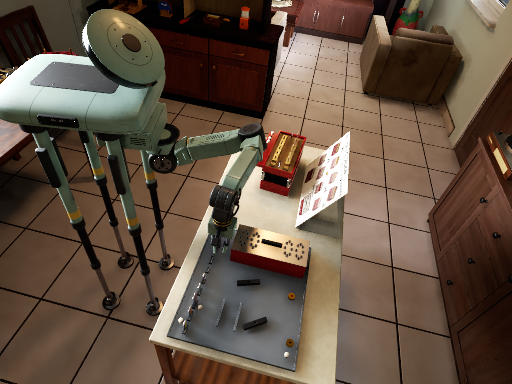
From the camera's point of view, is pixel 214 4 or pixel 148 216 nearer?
pixel 148 216

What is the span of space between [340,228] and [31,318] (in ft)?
5.655

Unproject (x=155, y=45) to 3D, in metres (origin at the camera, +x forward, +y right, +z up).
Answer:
(1.094, -0.326, 0.476)

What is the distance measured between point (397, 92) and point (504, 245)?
270.8 centimetres

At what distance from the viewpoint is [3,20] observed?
2.377 meters

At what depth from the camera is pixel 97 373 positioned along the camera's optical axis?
5.540 feet

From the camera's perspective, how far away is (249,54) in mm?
2998

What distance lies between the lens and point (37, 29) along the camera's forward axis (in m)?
2.668

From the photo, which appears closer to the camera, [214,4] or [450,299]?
[450,299]

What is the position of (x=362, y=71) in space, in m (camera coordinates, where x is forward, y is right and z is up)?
(4.255, 1.345, 1.522)

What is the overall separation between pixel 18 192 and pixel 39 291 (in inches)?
35.34

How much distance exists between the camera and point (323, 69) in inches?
174.44

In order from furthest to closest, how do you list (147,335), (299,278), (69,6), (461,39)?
(461,39)
(69,6)
(147,335)
(299,278)

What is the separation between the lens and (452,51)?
3640mm

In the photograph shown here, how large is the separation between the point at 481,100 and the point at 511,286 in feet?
7.033

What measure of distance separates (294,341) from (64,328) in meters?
1.389

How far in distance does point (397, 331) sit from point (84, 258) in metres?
1.973

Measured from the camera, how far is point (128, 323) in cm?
187.8

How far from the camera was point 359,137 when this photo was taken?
11.153ft

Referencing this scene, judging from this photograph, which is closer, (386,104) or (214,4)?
(214,4)

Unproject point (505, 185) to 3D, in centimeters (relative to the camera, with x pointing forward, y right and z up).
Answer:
(179.5, 132.9, 3.5)

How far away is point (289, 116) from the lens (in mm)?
3543

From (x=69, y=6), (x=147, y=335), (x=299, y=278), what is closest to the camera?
(x=299, y=278)
